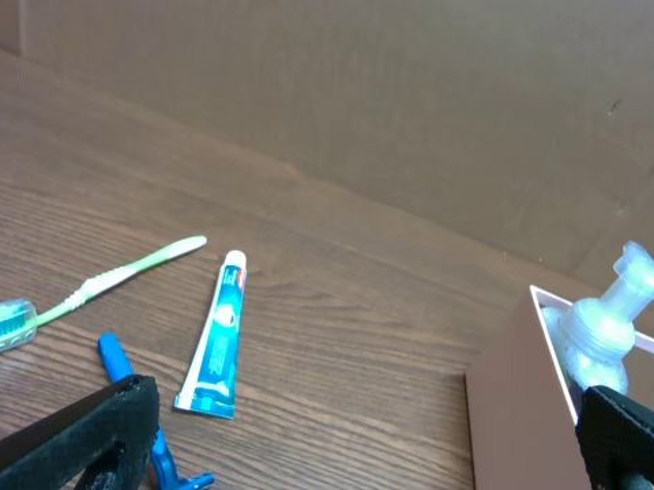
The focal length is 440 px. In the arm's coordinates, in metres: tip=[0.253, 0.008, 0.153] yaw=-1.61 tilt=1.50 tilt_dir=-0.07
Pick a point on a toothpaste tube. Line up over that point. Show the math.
Toothpaste tube: at (206, 396)
Going straight down, the gripper lands: below the picture
Gap right in the picture ≈ -0.035 m
Gap up in the picture ≈ 0.114 m
Picture right, in the arm's axes = (cos(yaw), sin(yaw)) = (cos(-1.61), sin(-1.61)) = (-0.039, -0.999)
Picture up, in the arm's axes = (-sin(yaw), cos(yaw)) = (0.999, -0.039)
Move = gap right · picture right + gap up · picture up = -0.035 · (-0.039, -0.999) + 0.114 · (0.999, -0.039) = (0.115, 0.031) m
New position = tip + move = (0.253, 0.008) + (0.115, 0.031) = (0.368, 0.039) m
Length of the move = √(0.115² + 0.031²) = 0.119 m
Lined up before the move (within 0.02 m)? 0.119 ≥ 0.02, so no
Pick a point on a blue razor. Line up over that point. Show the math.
Blue razor: at (112, 354)
Going straight down, the gripper lands: below the picture
Gap right in the picture ≈ -0.093 m
Gap up in the picture ≈ 0.121 m
Picture right, in the arm's axes = (cos(yaw), sin(yaw)) = (cos(-1.61), sin(-1.61)) = (-0.039, -0.999)
Picture up, in the arm's axes = (-sin(yaw), cos(yaw)) = (0.999, -0.039)
Move = gap right · picture right + gap up · picture up = -0.093 · (-0.039, -0.999) + 0.121 · (0.999, -0.039) = (0.125, 0.088) m
New position = tip + move = (0.253, 0.008) + (0.125, 0.088) = (0.378, 0.096) m
Length of the move = √(0.125² + 0.088²) = 0.153 m
Lined up before the move (within 0.02 m)? 0.153 ≥ 0.02, so no
